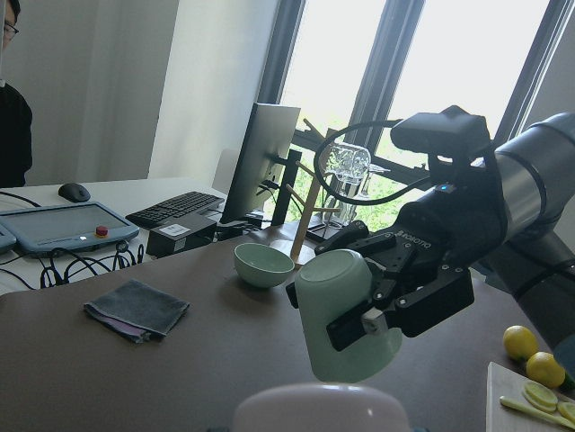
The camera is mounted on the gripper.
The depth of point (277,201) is one hundred thirty-three centimetres.
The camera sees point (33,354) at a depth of fifty-four centimetres.
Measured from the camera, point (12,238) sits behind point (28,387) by forty-five centimetres.
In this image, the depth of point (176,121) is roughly two hundred fifty-five centimetres.
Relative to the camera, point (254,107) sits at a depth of one hundred one centimetres.
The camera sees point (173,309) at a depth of seventy-one centimetres.
